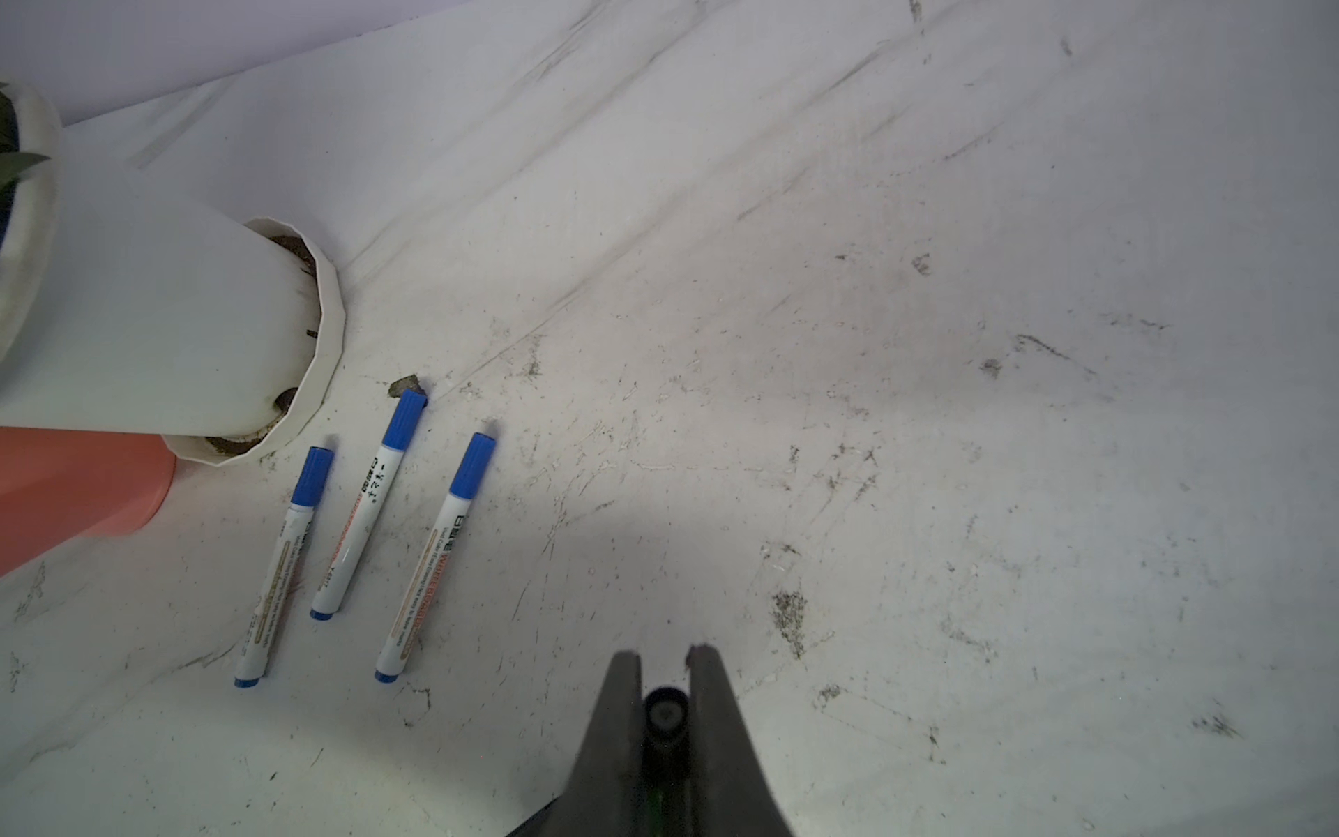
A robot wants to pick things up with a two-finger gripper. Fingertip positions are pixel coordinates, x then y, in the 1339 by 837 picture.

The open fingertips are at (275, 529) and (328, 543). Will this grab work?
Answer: Yes

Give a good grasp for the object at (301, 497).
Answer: [[263, 552], [317, 587]]

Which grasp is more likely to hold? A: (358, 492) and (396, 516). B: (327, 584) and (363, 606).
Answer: A

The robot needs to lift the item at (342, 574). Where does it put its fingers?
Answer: [[351, 480], [402, 535]]

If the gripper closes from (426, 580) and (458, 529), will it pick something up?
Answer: No

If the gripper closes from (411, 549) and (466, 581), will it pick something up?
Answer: Yes

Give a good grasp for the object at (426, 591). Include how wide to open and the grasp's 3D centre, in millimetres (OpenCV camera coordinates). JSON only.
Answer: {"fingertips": [[421, 541], [464, 568]], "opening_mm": 33, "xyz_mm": [-126, 78, 270]}

